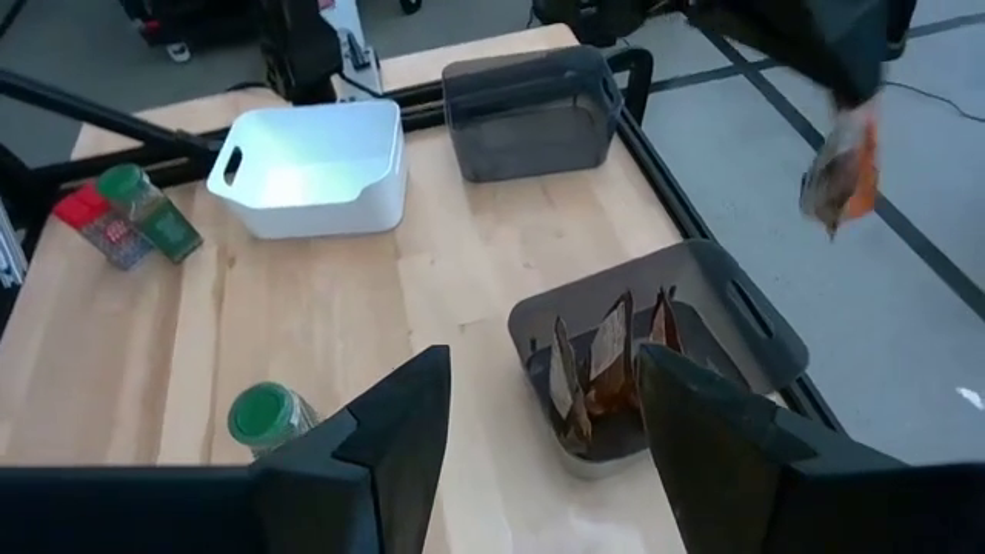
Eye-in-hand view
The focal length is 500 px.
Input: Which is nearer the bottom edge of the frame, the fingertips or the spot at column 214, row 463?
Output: The spot at column 214, row 463.
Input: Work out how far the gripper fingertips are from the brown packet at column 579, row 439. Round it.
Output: 25 centimetres.
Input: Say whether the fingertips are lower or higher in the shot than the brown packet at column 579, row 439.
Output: Higher.
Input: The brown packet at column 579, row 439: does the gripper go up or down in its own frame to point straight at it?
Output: Down.
